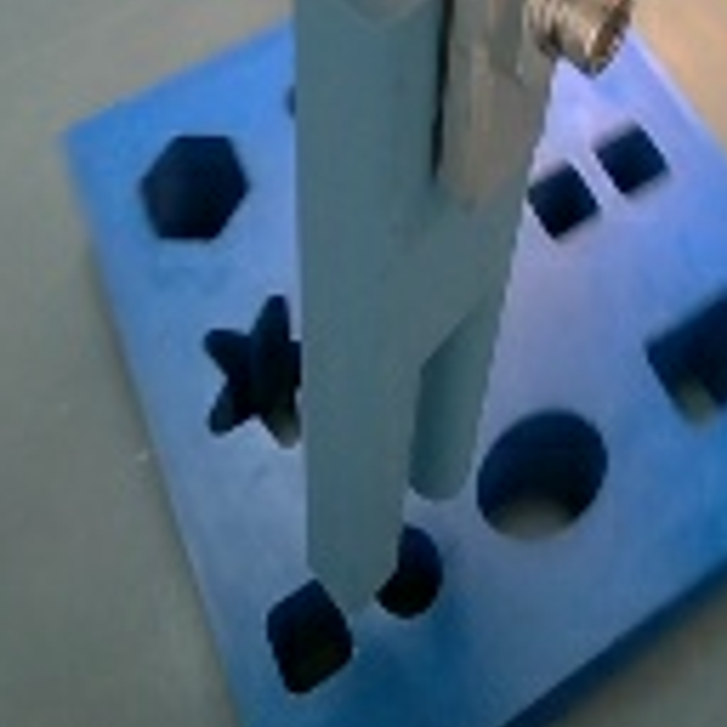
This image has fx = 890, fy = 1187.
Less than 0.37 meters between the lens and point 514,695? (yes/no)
Yes.
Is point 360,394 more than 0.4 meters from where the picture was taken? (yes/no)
No.
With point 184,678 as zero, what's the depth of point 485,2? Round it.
About -0.21 meters.
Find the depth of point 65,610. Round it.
About 0.33 meters.
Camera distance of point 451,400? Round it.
About 0.22 meters.
